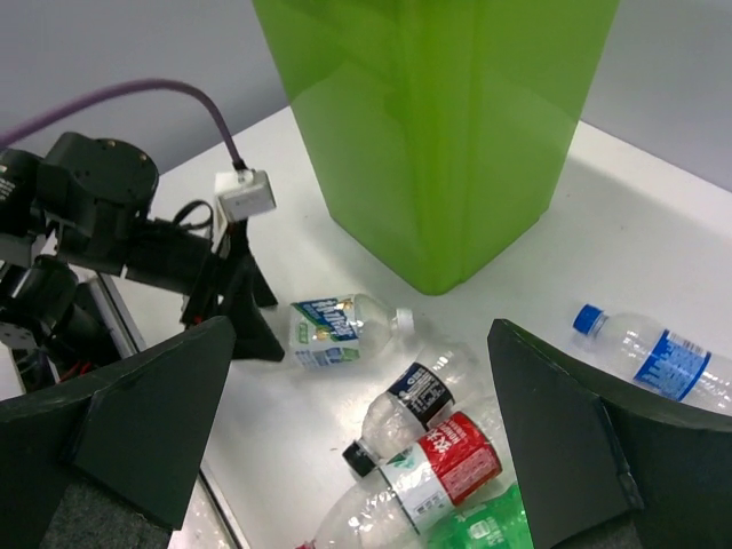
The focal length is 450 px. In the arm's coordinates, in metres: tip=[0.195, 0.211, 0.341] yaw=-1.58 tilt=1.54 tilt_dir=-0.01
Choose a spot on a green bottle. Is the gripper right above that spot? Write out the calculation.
Green bottle: pixel (494, 525)
Going straight down, the gripper lands at: (413, 502)
Offset right in the picture ≈ 0.060 m
Offset up in the picture ≈ -0.017 m
Picture right, in the arm's axes = (cos(yaw), sin(yaw)) = (cos(-1.58), sin(-1.58)) = (-0.009, -1.000)
Picture up, in the arm's axes = (-sin(yaw), cos(yaw)) = (1.000, -0.009)
Move = offset right × picture right + offset up × picture up = 0.060 × (-0.009, -1.000) + (-0.017) × (1.000, -0.009) = (-0.018, -0.060) m
New position = tip + move = (0.195, 0.211) + (-0.018, -0.060) = (0.177, 0.151) m
Length of the move = √((-0.018)² + (-0.060)²) = 0.063 m
Lined up (within 0.02 m)? 0.063 ≥ 0.02, so no
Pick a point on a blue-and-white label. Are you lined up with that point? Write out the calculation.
Blue-and-white label: pixel (675, 366)
Going straight down, the gripper lands at: (413, 502)
Offset right in the picture ≈ 0.238 m
Offset up in the picture ≈ 0.104 m
Picture right, in the arm's axes = (cos(yaw), sin(yaw)) = (cos(-1.58), sin(-1.58)) = (-0.009, -1.000)
Picture up, in the arm's axes = (-sin(yaw), cos(yaw)) = (1.000, -0.009)
Move = offset right × picture right + offset up × picture up = 0.238 × (-0.009, -1.000) + 0.104 × (1.000, -0.009) = (0.102, -0.239) m
New position = tip + move = (0.195, 0.211) + (0.102, -0.239) = (0.297, -0.028) m
Length of the move = √(0.102² + (-0.239)²) = 0.260 m
Lined up (within 0.02 m)? 0.260 ≥ 0.02, so no
